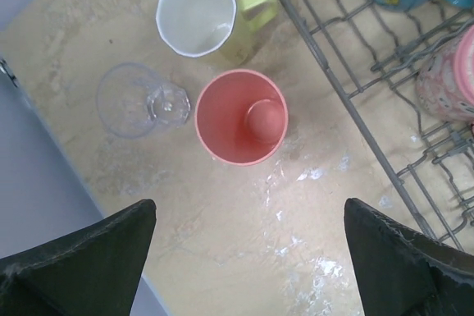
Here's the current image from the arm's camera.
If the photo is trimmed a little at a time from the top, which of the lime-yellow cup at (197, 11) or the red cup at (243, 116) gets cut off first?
The lime-yellow cup.
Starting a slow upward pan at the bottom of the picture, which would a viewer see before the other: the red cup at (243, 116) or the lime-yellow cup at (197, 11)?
The red cup.
